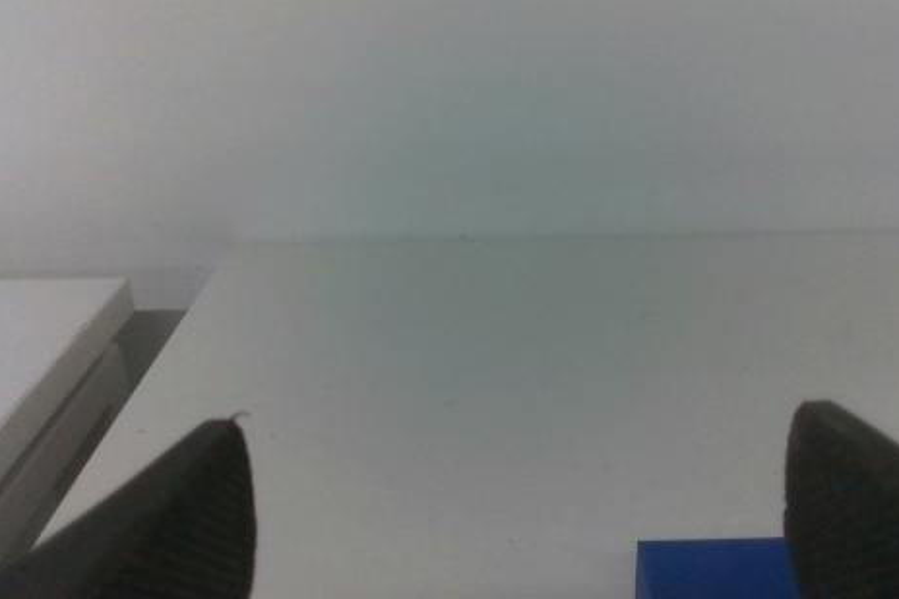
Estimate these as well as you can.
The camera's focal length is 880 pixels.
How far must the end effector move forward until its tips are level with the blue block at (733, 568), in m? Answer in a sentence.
Only counting the approach direction, the blue block at (733, 568) is forward of the fingertip plane by 0.140 m.

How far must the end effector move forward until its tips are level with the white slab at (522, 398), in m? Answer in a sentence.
Only counting the approach direction, the white slab at (522, 398) is forward of the fingertip plane by 0.310 m.

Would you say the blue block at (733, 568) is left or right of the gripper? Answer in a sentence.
To bring the tool in line with the blue block at (733, 568), nudge it right.

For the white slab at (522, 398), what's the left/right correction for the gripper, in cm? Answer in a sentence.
The side-to-side move that centers the gripper on the white slab at (522, 398) is 1.4 cm to the right.

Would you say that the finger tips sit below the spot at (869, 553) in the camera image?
No.

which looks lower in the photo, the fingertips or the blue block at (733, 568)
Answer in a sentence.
In the photo, the blue block at (733, 568) appears lower than the fingertips.

